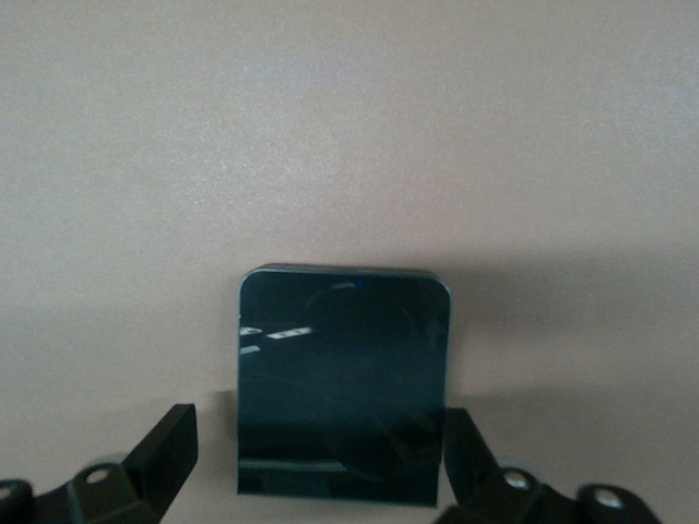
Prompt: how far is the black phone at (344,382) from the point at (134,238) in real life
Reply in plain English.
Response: It comes to 9.5 centimeters.

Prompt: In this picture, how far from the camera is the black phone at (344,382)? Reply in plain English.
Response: It's about 14.5 centimeters away.

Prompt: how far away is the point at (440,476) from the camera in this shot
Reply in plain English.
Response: Its depth is about 15.8 centimeters.

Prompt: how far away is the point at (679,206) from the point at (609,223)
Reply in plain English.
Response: Estimated: 2.5 centimeters.

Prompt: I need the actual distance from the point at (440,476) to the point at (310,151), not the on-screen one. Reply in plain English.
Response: About 13.1 centimeters apart.

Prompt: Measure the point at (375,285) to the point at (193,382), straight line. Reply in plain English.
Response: roughly 8.1 centimeters

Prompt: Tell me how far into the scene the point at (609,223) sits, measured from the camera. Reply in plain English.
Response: About 15.0 centimeters.

